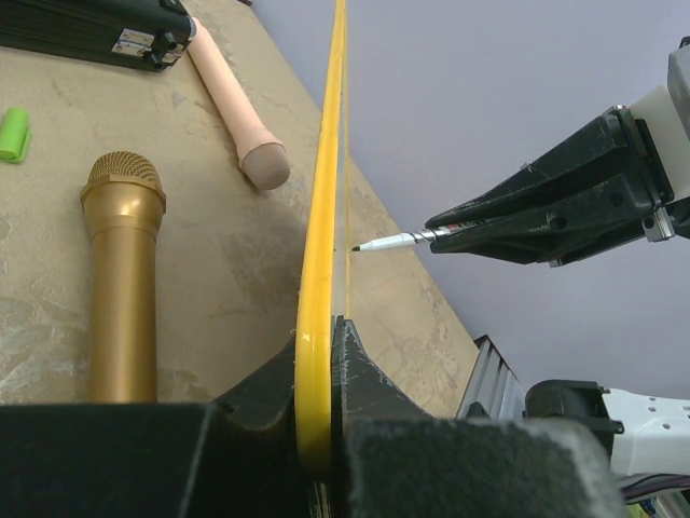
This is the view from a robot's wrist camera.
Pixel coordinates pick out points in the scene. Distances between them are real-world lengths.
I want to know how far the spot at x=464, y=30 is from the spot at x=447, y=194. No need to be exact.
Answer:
around 25 cm
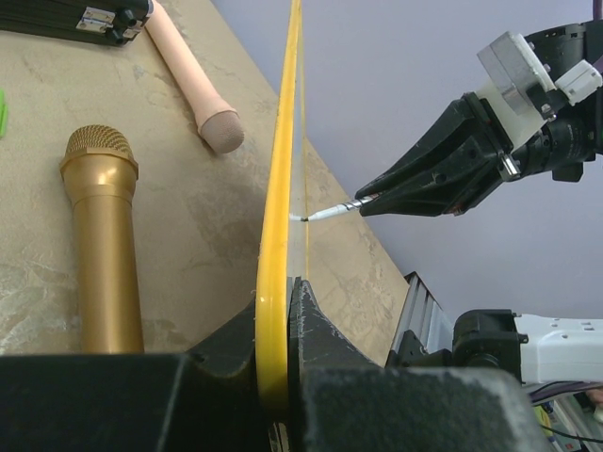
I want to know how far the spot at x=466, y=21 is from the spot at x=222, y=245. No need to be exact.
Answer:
around 54 cm
